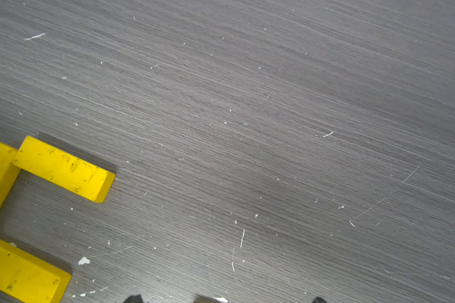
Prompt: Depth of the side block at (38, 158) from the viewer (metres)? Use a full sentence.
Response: The side block at (38, 158) has a depth from the camera of 0.21 m.

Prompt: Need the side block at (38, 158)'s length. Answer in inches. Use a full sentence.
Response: The estimated length of the side block at (38, 158) is 4 in.

